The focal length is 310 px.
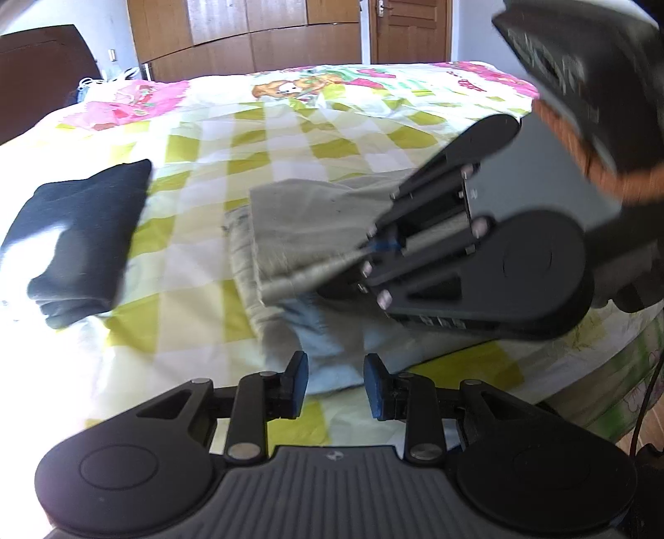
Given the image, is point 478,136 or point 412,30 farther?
point 412,30

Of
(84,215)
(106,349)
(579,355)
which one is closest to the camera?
(579,355)

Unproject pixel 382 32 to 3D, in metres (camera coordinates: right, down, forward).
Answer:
(0.462, -2.462, 2.209)

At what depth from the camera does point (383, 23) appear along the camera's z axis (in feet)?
6.985

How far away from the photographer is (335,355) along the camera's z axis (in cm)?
17.6

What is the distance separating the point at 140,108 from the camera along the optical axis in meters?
0.702

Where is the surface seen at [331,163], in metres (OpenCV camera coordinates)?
(-0.003, -0.146, 0.344)

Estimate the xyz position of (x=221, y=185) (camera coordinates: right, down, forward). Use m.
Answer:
(-0.130, -0.119, 0.331)

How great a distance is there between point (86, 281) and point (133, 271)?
5.3 centimetres

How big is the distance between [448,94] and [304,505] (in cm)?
82.1

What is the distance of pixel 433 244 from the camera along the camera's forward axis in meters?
0.122

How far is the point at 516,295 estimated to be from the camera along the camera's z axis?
0.082m

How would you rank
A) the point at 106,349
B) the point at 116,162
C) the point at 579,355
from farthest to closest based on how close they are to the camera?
the point at 116,162
the point at 106,349
the point at 579,355

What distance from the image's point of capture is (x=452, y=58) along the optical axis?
2511 millimetres

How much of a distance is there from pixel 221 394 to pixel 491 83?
117.7 centimetres

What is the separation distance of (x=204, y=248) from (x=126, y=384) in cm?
13.8

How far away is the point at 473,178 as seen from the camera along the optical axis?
0.126 metres

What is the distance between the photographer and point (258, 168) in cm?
34.7

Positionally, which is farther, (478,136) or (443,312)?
(478,136)

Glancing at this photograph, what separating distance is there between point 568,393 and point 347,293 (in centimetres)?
15.7

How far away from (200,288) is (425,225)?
0.576 feet

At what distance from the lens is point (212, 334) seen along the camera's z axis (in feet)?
0.678

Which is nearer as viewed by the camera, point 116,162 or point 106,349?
point 106,349
